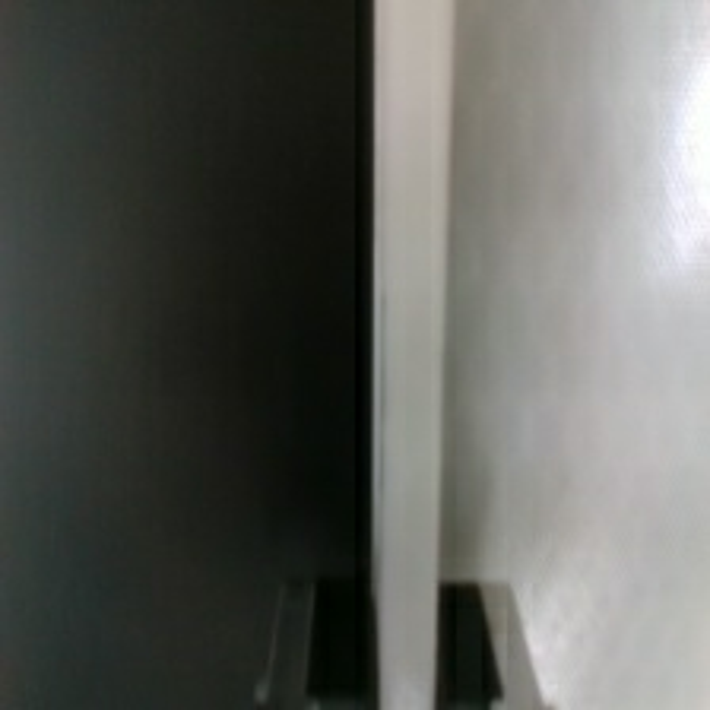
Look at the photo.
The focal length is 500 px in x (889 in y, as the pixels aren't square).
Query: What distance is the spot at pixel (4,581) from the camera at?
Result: 125mm
